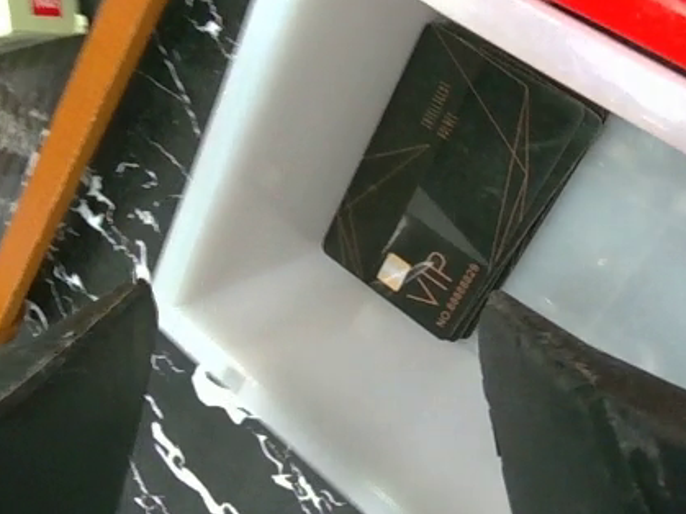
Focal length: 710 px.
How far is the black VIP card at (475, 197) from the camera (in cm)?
21.9
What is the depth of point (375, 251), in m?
0.235
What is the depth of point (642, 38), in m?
0.117
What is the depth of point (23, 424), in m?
0.088
